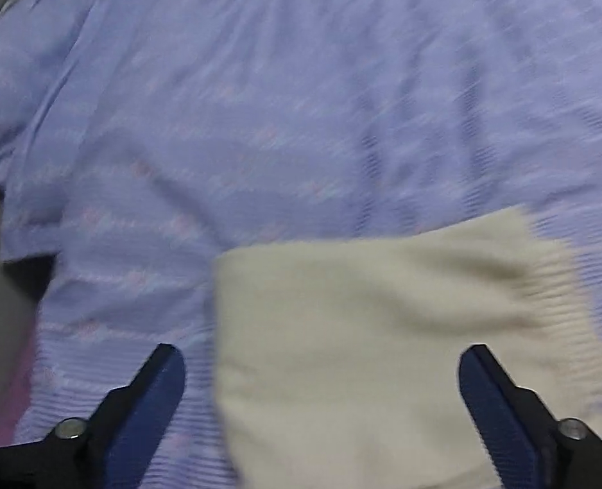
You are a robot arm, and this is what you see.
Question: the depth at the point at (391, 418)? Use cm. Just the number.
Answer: 26.5

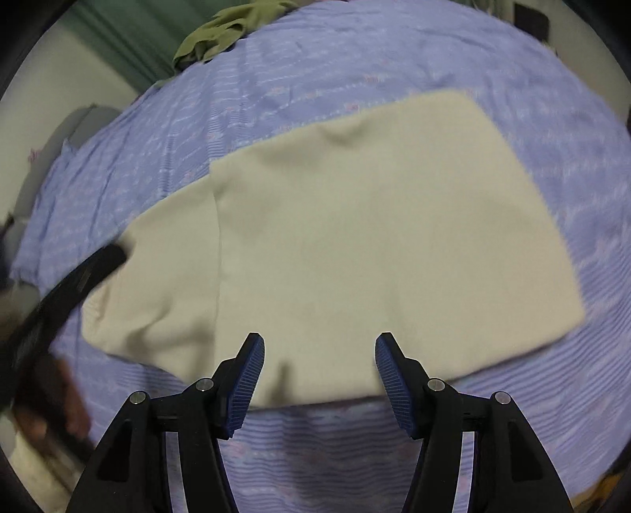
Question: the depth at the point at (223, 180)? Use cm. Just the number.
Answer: 23.3

